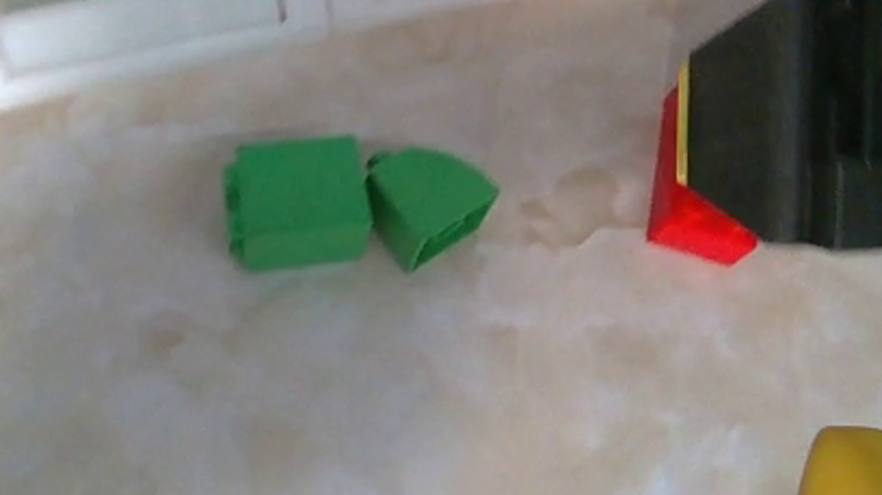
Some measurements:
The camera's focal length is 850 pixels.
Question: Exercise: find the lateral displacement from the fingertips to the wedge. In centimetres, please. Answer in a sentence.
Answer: The left/right displacement of the wedge relative to the tool tip is 1.6 centimetres to the right.

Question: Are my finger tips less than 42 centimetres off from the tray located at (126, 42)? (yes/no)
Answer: yes

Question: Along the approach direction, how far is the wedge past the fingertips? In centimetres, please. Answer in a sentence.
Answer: Along where the gripper points, the separation between its tips and the wedge is 16.0 centimetres.

